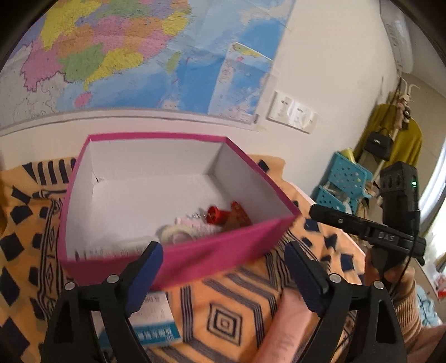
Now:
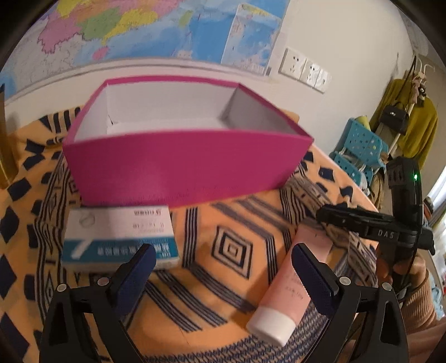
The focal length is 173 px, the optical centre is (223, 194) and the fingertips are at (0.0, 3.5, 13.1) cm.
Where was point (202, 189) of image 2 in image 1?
[193, 266]
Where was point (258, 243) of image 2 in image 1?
[247, 315]
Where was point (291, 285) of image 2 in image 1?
[276, 351]
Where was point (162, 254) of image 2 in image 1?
[166, 337]
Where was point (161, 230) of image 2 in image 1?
[162, 316]
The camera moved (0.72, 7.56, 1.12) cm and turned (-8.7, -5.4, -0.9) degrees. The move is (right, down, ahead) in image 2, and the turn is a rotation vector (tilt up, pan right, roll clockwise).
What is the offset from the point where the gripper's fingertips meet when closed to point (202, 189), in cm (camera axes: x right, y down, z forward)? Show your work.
Match in image 1: (193, 266)
Lens distortion: too large to triangulate
Depth ≈ 20.9 cm
Right of the camera = (x - centre x) · depth / focal length = (202 - 223) · 20.9 / 173 = -2.5 cm
Down from the camera = (y - centre y) · depth / focal length = (189 - 194) · 20.9 / 173 = -0.6 cm
From the fingertips = (right, down, depth) - fingertips = (-2.5, -0.6, 20.9) - (0.0, 3.5, 13.1) = (-2.5, -4.1, 7.8) cm
Would the fingertips close on that exact spot? no
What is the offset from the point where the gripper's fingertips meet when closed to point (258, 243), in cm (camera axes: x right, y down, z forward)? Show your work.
Match in image 1: (247, 315)
Lens distortion: too large to triangulate
Depth ≈ 20.5 cm
Right of the camera ≈ 4.3 cm
Down from the camera ≈ 6.0 cm
From the fingertips = (right, down, depth) - fingertips = (4.3, 6.0, 20.5) - (0.0, 3.5, 13.1) = (4.3, 2.5, 7.4) cm
Would the fingertips close on that exact spot? no
